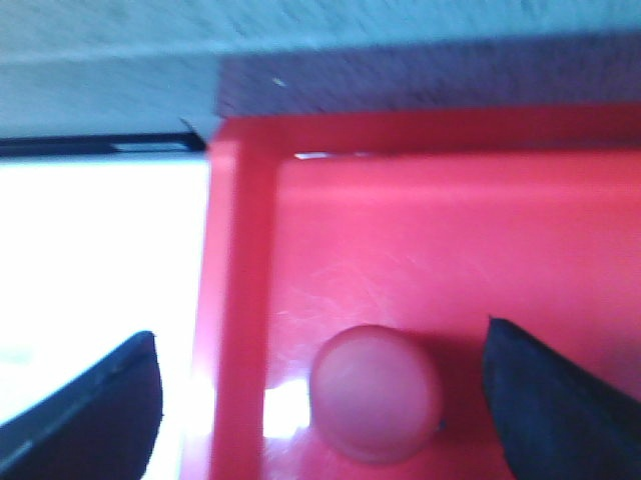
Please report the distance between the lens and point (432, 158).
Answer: Point (432, 158) appears at a camera distance of 23.0cm.
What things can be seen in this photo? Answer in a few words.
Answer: Red tray, round reddish object, dark gripper tips, blue-grey surface, bright white area
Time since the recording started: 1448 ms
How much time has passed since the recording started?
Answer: 1448 ms have passed since the recording started.
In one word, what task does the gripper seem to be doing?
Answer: Grasping
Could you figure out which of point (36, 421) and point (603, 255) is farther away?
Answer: Out of point (36, 421) and point (603, 255), the one further from the camera is point (603, 255).
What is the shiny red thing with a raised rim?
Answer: It looks like a red plastic tray or box.
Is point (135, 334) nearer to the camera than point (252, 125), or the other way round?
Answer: Of point (252, 125) and point (135, 334), the camera is closer to point (135, 334).
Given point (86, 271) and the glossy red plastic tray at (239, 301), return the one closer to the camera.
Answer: Of point (86, 271) and the glossy red plastic tray at (239, 301), the camera is closer to the glossy red plastic tray at (239, 301).
